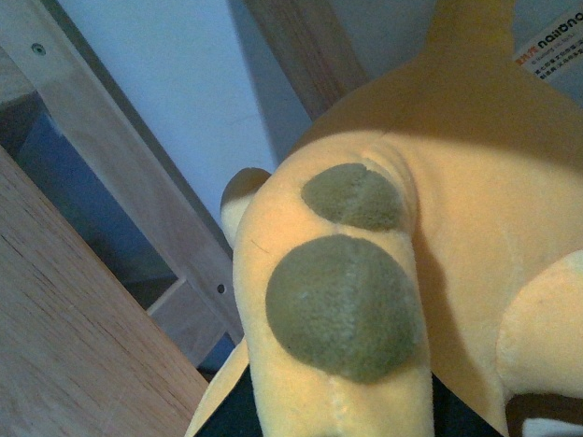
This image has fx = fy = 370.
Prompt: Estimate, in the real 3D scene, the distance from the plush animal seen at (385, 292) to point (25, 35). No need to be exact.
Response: approximately 444 mm

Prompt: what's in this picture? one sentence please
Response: a close-up of a yellow-orange plush toy with dark greenish spots, with wooden boards and a pale bluish surface behind it.

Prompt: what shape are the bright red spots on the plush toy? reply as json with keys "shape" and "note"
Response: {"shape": "rounded ovals", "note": "the spots aren't bright red, they're a dark greyish green"}

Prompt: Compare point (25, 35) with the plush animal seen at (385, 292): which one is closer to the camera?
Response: the plush animal seen at (385, 292)

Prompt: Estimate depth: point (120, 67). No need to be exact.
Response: approximately 404 mm

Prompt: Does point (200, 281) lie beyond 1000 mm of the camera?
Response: no

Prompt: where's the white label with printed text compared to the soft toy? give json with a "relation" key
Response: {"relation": "the label is next to the soft toy, by its upper right side"}

